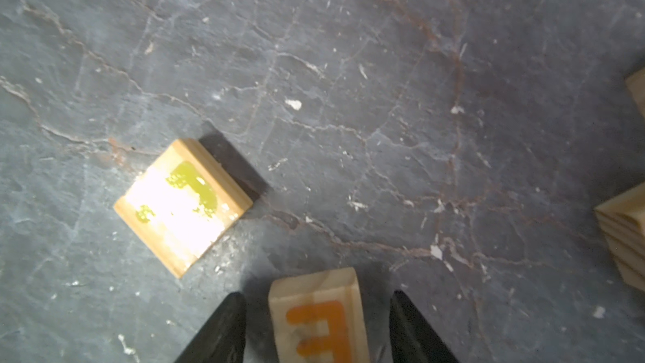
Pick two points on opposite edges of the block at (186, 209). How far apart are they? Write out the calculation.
True size ≈ 2.9 cm
Opposite edges: (147, 169), (216, 239)
Apparent size = sqrt((216 - 147)^2 + (239 - 169)^2) = 98 px
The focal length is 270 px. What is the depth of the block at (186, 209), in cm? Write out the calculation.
Distance = focal length * true size / apparent size = 270 * 2.9 / 98 = 8.0 cm
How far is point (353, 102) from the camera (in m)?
0.098
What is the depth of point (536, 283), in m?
0.101
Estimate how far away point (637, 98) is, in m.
0.097
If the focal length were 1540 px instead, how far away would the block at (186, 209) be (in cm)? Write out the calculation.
Distance = focal length * true size / apparent size = 1540 * 2.9 / 98 = 45.6 cm
